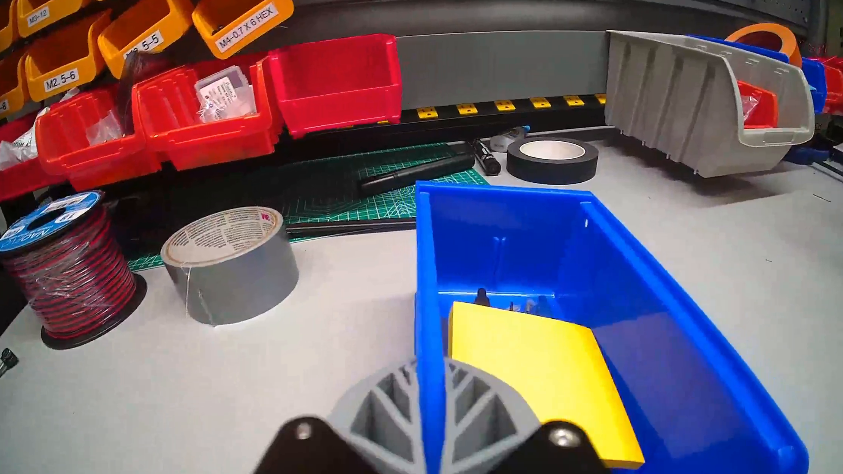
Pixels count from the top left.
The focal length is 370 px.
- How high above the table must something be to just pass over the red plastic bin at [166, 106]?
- Roughly 149 mm
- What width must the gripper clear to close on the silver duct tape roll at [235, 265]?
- Roughly 81 mm
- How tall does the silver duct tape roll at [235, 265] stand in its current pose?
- Roughly 49 mm
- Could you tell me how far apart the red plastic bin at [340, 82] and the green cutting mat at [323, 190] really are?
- Roughly 125 mm
